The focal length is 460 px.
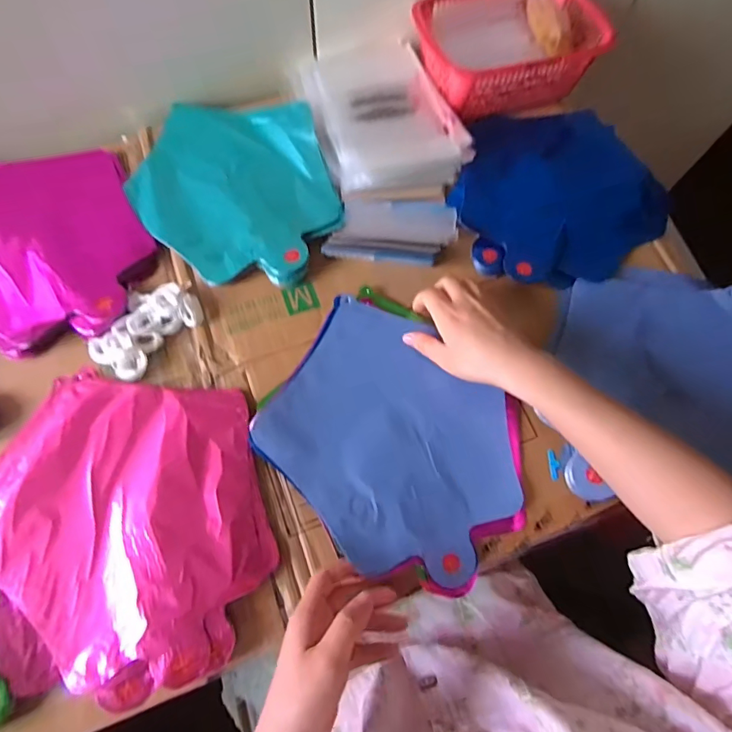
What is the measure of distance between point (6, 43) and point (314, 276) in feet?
1.296

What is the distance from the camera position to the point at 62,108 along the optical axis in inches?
20.72

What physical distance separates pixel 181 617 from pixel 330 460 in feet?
0.553

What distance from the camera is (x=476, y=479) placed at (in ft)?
1.392

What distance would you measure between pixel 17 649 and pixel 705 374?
2.152 ft

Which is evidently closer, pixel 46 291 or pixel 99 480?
pixel 99 480

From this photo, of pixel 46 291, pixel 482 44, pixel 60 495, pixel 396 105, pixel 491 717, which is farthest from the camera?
pixel 482 44

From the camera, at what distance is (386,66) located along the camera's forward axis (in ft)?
1.920

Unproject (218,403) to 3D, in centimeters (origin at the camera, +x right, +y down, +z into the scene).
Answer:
(-13.7, 3.5, 43.0)

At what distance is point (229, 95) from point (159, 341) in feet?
1.250

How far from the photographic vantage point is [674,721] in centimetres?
29.6

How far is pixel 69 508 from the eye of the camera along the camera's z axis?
396 mm

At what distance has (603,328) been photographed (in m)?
0.480

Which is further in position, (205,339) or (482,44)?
(482,44)

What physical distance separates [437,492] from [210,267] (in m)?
0.317

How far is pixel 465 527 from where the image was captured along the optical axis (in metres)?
0.407

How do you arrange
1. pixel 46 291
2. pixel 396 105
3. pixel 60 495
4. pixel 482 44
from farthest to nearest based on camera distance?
pixel 482 44 → pixel 396 105 → pixel 46 291 → pixel 60 495

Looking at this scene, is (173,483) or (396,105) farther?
(396,105)

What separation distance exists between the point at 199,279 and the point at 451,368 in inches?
10.86

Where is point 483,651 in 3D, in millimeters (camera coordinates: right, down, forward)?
(124, 300, 488)

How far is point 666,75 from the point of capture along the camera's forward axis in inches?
44.91

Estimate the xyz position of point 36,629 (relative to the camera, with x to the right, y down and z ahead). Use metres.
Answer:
(-0.260, 0.207, 0.365)

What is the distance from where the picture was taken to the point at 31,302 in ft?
1.502
